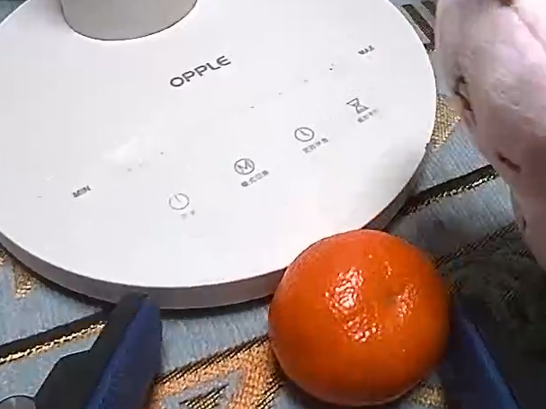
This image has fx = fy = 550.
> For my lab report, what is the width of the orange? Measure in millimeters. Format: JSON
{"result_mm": 38}
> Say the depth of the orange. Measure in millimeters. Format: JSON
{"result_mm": 106}
